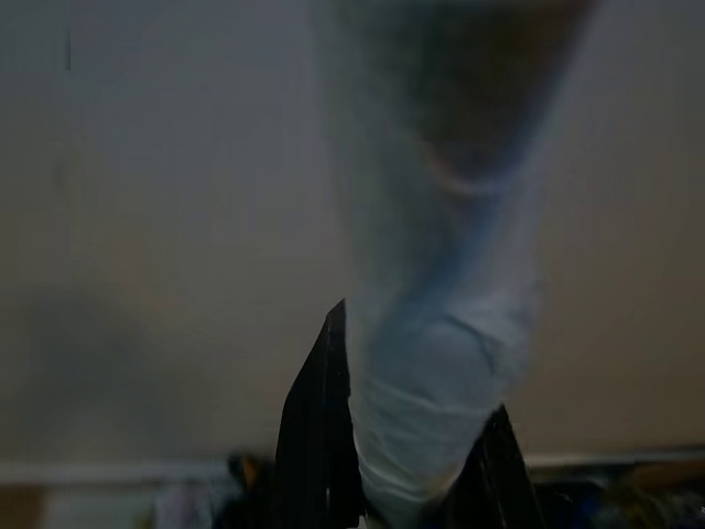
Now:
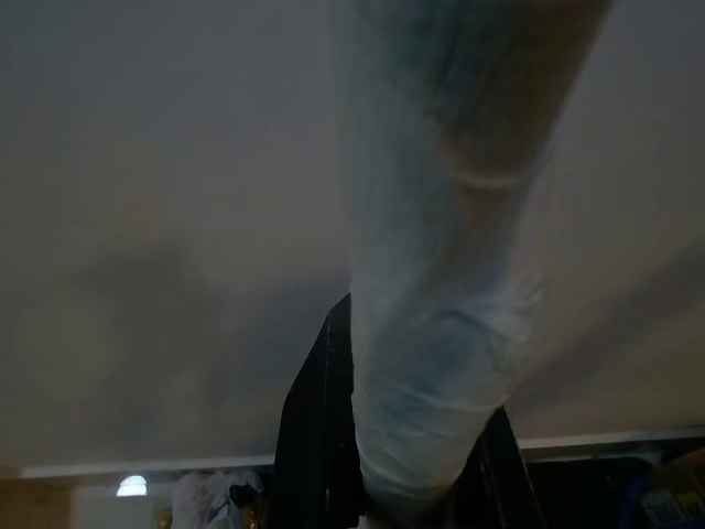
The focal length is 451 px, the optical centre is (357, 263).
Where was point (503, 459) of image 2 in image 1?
on the gripper
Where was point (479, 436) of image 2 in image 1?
on the gripper
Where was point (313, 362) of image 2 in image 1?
on the gripper
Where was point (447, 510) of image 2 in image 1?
on the gripper
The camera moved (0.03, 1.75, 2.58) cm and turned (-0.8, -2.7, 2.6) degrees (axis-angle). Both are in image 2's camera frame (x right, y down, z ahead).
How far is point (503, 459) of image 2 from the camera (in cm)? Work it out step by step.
Same point in image 1: it moves with the camera, so can't triangulate
Estimated depth ≈ 6.4 cm
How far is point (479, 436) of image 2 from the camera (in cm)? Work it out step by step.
Same point in image 1: it moves with the camera, so can't triangulate
Estimated depth ≈ 6.5 cm
